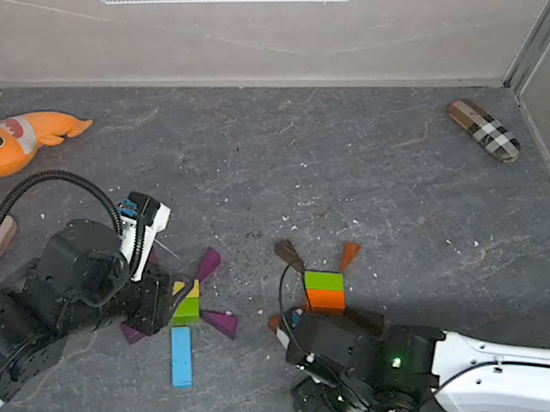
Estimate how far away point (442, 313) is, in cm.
91.6
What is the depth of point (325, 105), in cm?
120.0
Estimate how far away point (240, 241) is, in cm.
99.3
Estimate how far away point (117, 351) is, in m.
0.878
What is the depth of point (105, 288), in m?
0.565
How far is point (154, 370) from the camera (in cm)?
85.8
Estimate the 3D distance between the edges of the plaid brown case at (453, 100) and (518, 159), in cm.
16.6
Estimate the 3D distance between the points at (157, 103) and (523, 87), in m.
0.803
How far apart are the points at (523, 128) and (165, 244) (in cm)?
78.0
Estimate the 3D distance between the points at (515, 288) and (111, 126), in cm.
79.2
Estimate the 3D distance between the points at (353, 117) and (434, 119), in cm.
16.6
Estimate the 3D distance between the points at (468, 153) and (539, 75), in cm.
27.0
